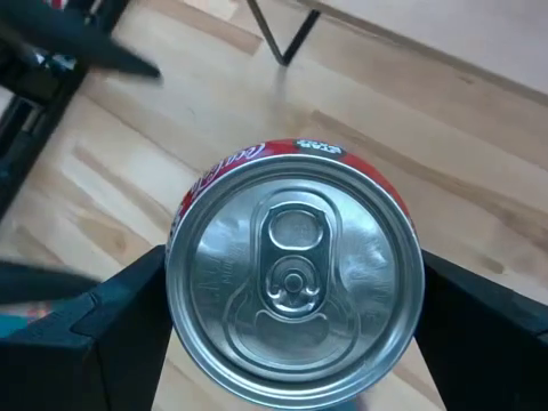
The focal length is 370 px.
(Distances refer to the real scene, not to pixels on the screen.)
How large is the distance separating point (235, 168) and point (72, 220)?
45.4cm

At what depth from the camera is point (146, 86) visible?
45.6 cm

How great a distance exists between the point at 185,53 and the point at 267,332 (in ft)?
1.429

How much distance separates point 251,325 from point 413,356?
30.1 centimetres

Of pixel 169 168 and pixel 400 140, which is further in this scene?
pixel 169 168

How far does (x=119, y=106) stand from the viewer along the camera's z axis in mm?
464

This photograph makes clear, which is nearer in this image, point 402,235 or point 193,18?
point 402,235

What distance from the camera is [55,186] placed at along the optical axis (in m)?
0.476

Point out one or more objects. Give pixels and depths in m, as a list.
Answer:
- red cola can (292, 291): 0.079 m

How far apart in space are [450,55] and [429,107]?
14.6 centimetres

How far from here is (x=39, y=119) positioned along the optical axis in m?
0.476

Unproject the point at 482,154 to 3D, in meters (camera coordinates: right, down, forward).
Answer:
(0.187, -0.046, 0.338)

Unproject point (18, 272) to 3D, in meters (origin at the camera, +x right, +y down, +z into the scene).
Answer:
(-0.092, 0.024, 0.132)

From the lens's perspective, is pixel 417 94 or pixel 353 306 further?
pixel 417 94

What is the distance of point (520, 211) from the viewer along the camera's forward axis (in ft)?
1.063

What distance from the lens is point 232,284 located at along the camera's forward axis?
0.080 metres

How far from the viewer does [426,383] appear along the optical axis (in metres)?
0.326

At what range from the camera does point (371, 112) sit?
1.220 ft
